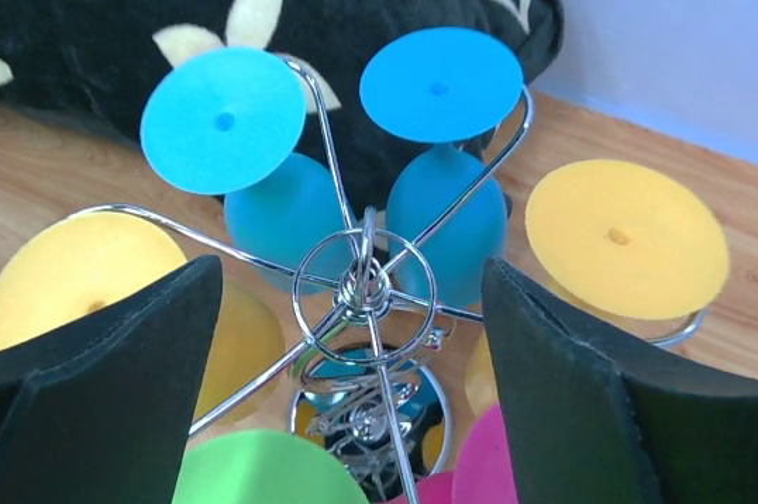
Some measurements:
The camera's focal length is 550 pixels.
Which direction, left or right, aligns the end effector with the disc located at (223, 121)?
Left.
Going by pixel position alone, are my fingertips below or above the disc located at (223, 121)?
Below.
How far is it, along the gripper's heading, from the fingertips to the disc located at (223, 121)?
10.6 centimetres.
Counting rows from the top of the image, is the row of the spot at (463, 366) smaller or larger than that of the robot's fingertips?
Larger.
